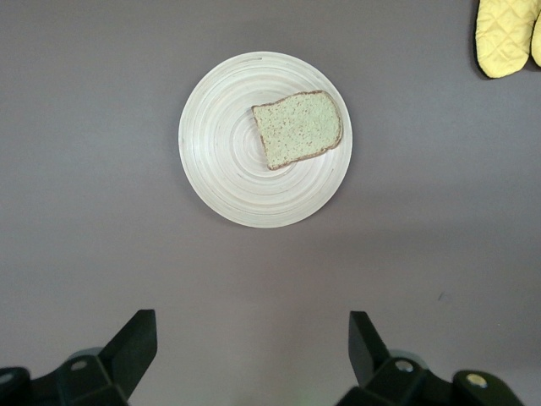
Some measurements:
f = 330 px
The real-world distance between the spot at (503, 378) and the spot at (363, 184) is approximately 0.509 meters.
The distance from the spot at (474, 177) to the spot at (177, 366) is 0.693 meters.
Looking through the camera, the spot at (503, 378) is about 0.678 meters away.
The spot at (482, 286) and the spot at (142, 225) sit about 0.679 meters from each other.
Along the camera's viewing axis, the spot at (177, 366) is 0.661 meters out.
